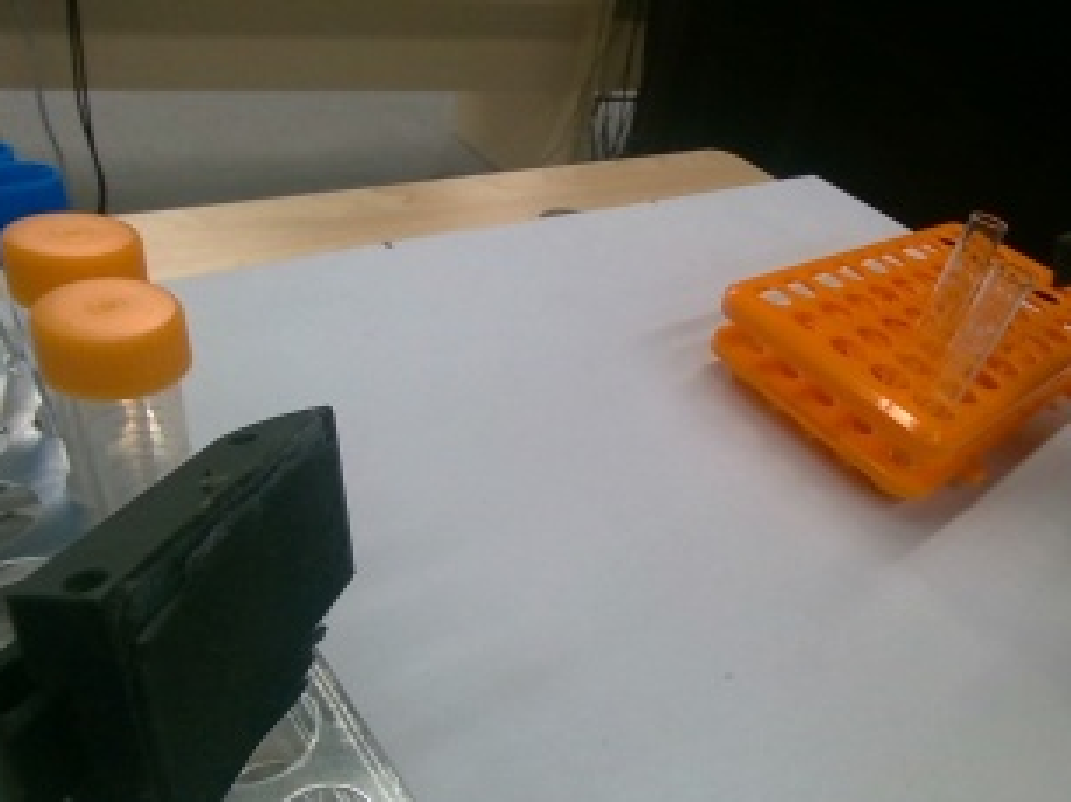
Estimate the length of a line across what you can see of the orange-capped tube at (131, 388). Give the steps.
Actual size ≈ 2.3 cm
Edges: (52, 408), (188, 374)
Apparent size = √((188 - 52)² + (408 - 374)²) = 140 px
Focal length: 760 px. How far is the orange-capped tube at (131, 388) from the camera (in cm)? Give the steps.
Depth = focal length × actual size / apparent size = 760 × 2.3 / 140 = 12.5 cm
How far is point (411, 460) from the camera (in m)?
0.29
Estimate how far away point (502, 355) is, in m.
0.35
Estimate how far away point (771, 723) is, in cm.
23.9
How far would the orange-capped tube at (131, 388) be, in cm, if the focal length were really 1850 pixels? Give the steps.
Depth = focal length × actual size / apparent size = 1850 × 2.3 / 140 = 30.4 cm
